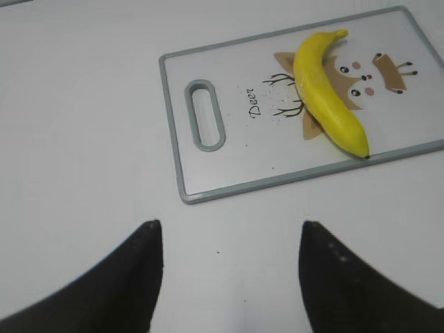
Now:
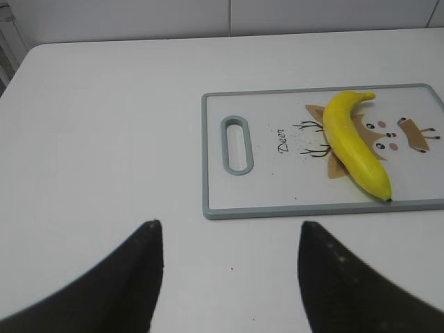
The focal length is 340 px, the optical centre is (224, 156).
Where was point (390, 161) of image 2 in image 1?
[367, 109]
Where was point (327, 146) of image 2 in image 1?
[301, 102]
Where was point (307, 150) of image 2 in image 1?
[280, 110]
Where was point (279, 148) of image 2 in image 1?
[251, 112]
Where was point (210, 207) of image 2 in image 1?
[187, 193]
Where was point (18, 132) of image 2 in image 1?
out of view
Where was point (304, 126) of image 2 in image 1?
[275, 81]
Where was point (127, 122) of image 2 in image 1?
[82, 105]
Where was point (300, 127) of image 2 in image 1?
[271, 83]
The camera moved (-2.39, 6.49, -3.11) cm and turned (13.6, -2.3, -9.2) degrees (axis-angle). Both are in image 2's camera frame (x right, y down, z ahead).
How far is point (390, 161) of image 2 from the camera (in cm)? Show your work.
Same point in image 1: (367, 109)
Lens distortion: small
Corrected for the turn = (367, 109) rotated by (-13.6, 2.3, 9.2) degrees = (383, 215)
Shift in y = 215 − 161 = 54 px
Pixels from centre = 215 − 156 = 59 px
Depth = (focal length × move down − pixels from centre × move ahead) / shift = (340 × 6.49 − 59 × (-3.11)) / 54 = (2206.6 − (-183.49)) / 54 = 2390.09 / 54 = 44.3 cm
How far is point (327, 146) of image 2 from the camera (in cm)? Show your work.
Same point in image 1: (301, 102)
Lens distortion: small
Corrected for the turn = (301, 102) rotated by (-13.6, 2.3, 9.2) degrees = (316, 197)
Shift in y = 197 − 146 = 51 px
Pixels from centre = 197 − 156 = 41 px
Depth = (focal length × move down − pixels from centre × move ahead) / shift = (340 × 6.49 − 41 × (-3.11)) / 51 = (2206.6 − (-127.51)) / 51 = 2334.11 / 51 = 45.8 cm
